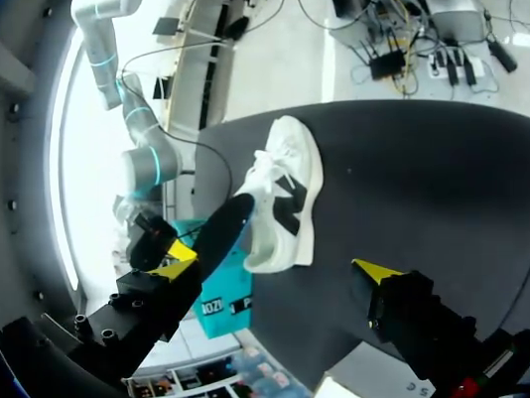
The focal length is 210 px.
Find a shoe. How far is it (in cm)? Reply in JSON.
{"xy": [285, 179], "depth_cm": 34.8}
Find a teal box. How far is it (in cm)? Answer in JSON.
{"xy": [222, 304], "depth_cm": 52.1}
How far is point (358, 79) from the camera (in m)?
0.96
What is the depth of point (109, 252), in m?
2.51
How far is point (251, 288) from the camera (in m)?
0.58
